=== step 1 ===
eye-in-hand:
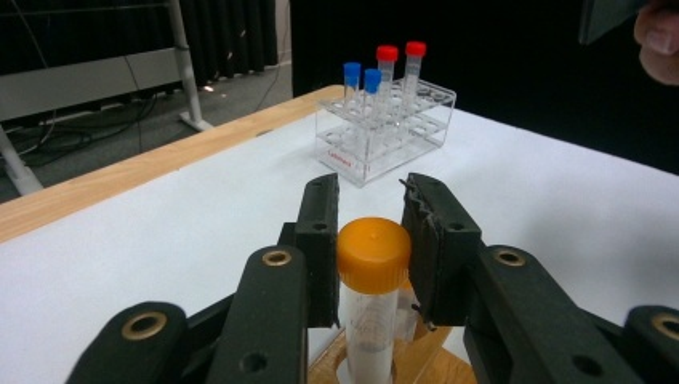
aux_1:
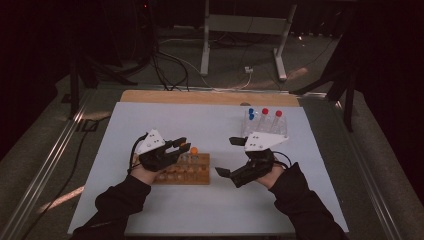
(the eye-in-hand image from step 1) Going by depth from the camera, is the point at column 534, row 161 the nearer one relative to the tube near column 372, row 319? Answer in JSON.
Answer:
{"result": false}
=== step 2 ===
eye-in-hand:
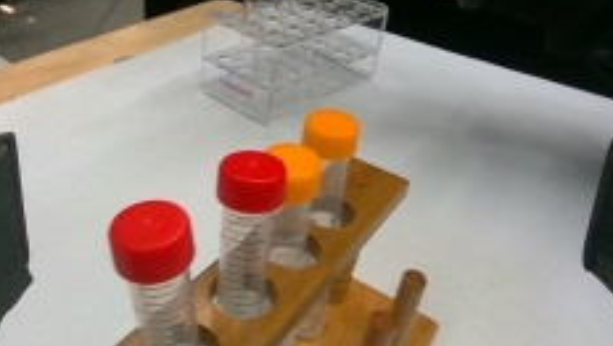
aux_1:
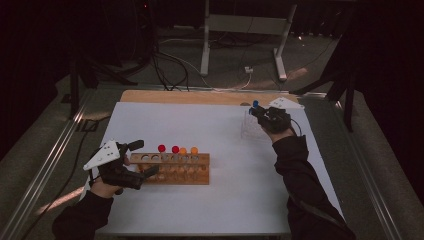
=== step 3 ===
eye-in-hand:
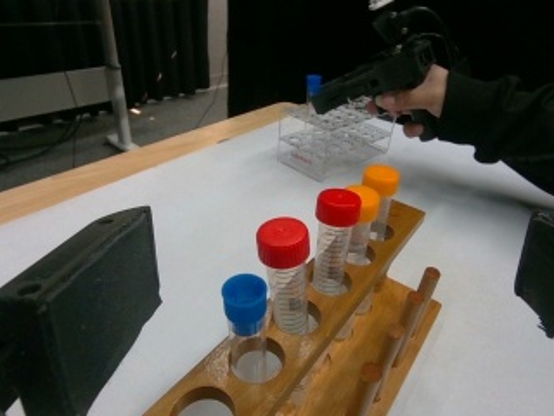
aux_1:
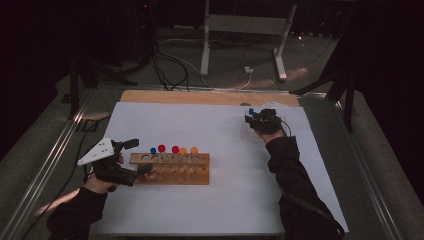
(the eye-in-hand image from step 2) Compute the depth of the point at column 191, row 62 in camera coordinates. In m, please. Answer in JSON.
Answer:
{"result_m": 0.544}
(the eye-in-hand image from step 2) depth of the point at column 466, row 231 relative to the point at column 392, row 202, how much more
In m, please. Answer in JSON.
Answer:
{"result_m": 0.133}
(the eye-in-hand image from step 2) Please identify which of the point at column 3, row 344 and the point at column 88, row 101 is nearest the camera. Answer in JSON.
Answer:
{"result": "point at column 3, row 344"}
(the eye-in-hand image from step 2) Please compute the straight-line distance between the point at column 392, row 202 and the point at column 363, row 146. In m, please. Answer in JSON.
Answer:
{"result_m": 0.205}
